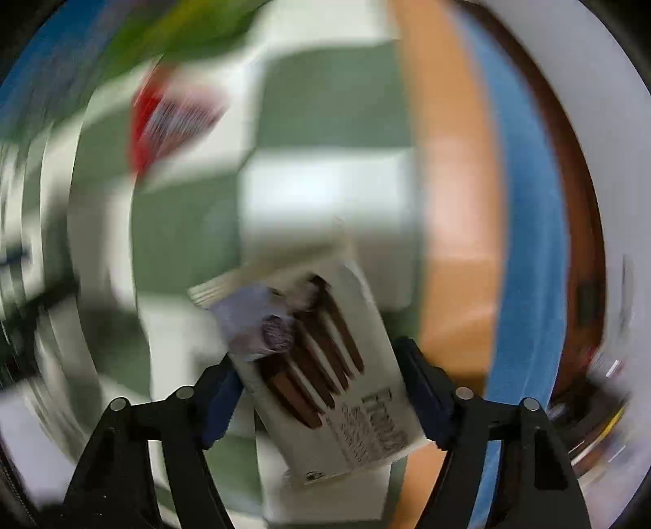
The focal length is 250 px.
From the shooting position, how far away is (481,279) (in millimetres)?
107

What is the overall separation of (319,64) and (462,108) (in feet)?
0.261

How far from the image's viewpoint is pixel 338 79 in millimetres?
99

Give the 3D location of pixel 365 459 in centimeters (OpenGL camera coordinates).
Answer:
(1.7, -7.7, -8.3)

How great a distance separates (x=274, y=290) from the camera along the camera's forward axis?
91 mm

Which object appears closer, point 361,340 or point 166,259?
point 361,340

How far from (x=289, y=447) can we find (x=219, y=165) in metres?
0.130

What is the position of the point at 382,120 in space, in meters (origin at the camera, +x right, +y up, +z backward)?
(0.028, 0.073, -0.101)

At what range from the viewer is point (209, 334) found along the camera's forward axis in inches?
4.48

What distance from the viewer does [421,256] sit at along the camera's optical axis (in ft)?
0.352

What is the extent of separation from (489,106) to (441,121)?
0.043 m

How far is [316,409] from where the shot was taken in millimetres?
87

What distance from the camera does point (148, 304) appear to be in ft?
0.382

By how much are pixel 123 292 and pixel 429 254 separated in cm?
17.3

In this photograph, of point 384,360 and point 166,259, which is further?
point 166,259

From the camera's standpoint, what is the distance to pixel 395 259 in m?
0.108

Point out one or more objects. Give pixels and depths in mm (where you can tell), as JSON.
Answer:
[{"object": "blue strip", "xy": [524, 243], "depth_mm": 105}, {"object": "red packet", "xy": [171, 118]}]
